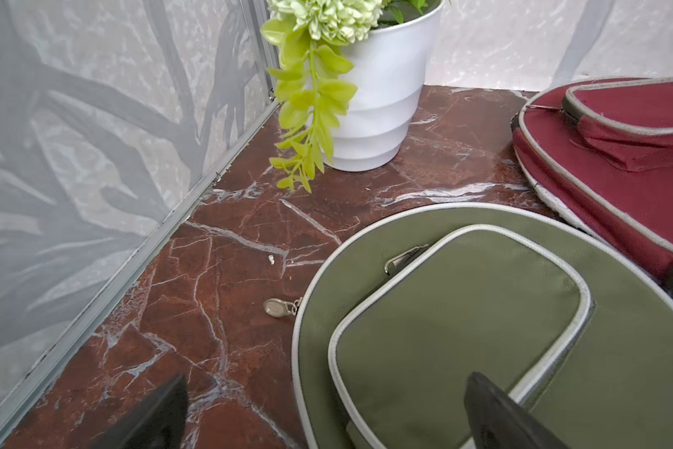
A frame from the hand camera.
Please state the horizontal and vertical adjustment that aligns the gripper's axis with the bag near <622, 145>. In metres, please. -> 0.207 metres right and 0.051 metres up.
